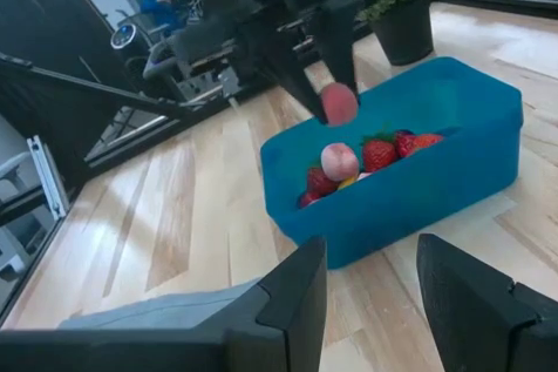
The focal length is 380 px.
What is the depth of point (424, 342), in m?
0.22
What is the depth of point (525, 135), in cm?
31.9
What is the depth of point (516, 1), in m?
0.52
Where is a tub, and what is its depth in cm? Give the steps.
Position in the image: (429, 169)
Endpoints: (273, 219), (521, 96)
Size in the image = sqrt((521 - 273)^2 + (219 - 96)^2) = 277 px
Actual size: about 18.3 cm
Distance from the camera = focal length * actual size / size in the image = 380 * 18.3 / 277 = 25.1 cm
